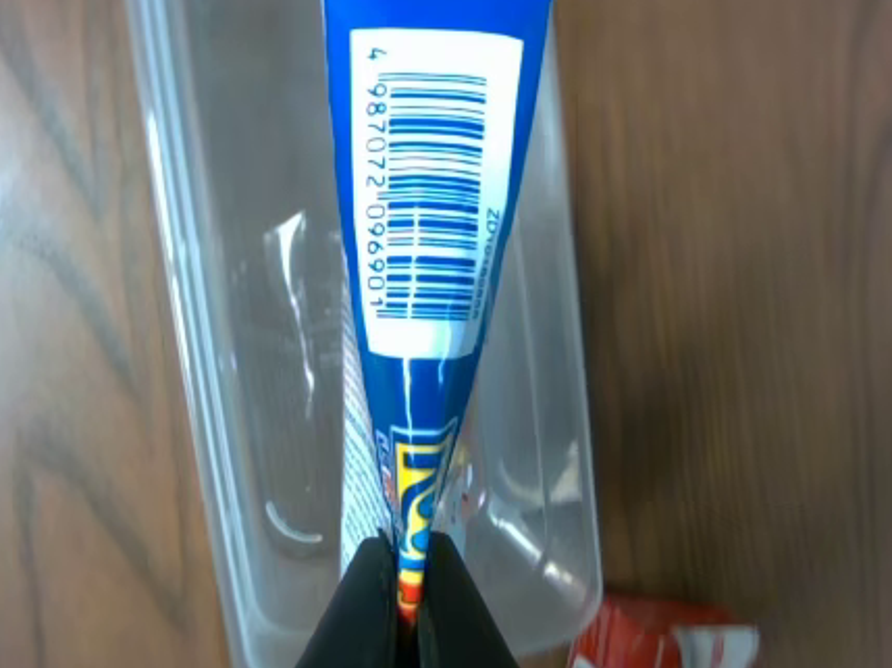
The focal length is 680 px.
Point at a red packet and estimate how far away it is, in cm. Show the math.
Position in the image: (664, 654)
Endpoints: (570, 656), (755, 656)
Size in the image = 755 − 570 = 185 px
Actual size ≈ 9.2 cm
Depth = focal length × actual size ÷ size in the image = 680 × 9.2 ÷ 185 = 33.8 cm
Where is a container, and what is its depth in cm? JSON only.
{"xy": [225, 21], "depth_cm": 29.3}
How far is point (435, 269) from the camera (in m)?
0.079
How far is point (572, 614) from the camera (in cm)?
35.3
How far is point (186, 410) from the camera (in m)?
0.301
